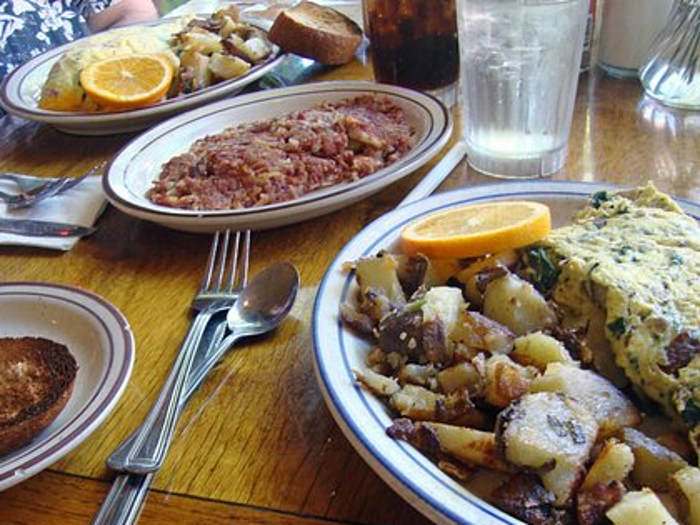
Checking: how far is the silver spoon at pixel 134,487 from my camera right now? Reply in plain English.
Maybe 46.4 cm.
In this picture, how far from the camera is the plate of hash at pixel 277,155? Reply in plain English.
Depth: 64.7 cm.
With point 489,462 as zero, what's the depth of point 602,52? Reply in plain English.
The gap is 32.8 cm.
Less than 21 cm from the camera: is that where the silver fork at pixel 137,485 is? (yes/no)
no
